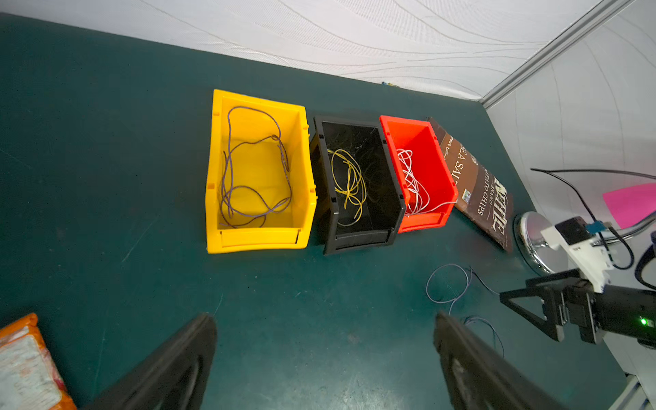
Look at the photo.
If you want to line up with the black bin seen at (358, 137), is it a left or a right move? Right
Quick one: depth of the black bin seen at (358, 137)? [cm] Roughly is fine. Approximately 39 cm
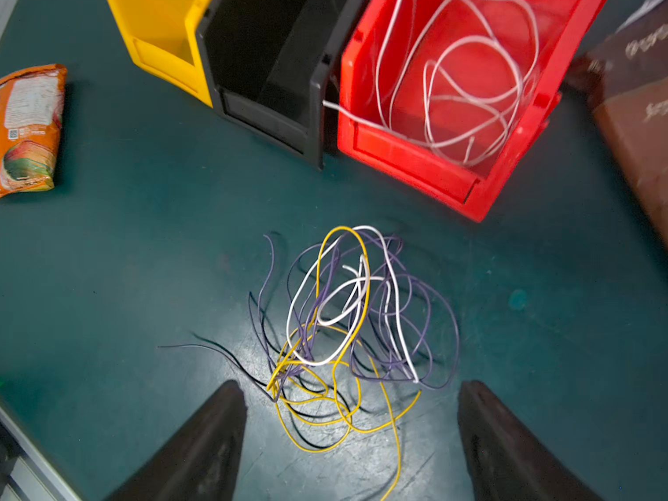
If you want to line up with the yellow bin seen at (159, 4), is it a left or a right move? Left
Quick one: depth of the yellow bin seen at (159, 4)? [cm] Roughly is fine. Approximately 29 cm
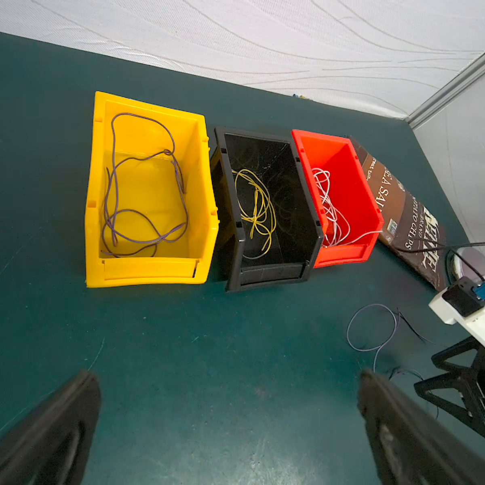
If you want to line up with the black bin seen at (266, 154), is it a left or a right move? Right
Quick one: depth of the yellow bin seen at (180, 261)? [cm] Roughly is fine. Approximately 28 cm
